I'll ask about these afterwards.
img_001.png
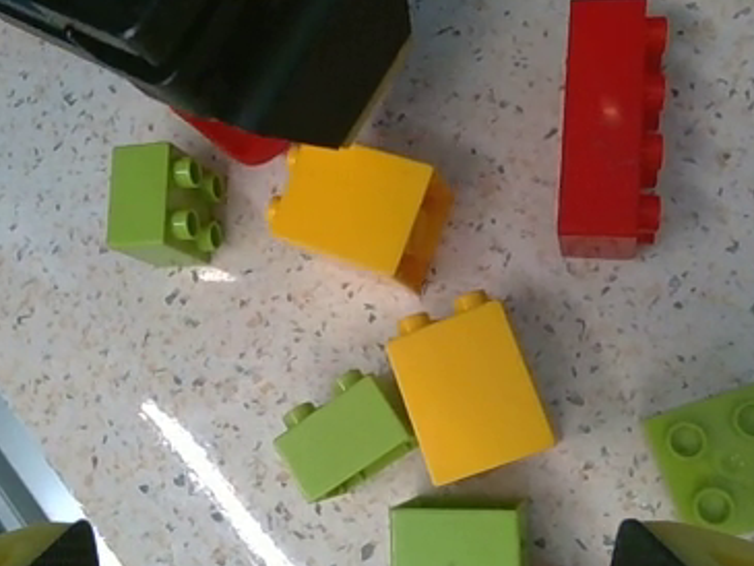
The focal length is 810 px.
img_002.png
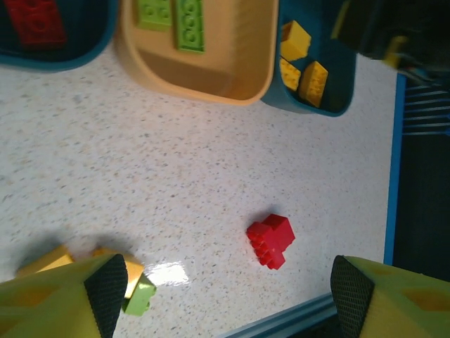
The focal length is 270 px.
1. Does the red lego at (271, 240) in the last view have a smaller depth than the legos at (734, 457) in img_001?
no
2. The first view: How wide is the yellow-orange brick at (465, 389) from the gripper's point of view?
roughly 3.2 centimetres
